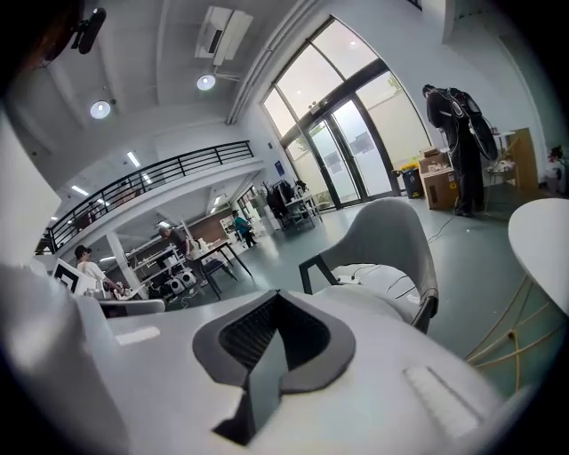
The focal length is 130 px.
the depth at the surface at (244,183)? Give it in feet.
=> 19.9 ft
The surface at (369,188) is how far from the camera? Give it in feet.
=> 9.2 ft
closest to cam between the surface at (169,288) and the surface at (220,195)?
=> The surface at (169,288)
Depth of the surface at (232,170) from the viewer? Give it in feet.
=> 13.2 ft
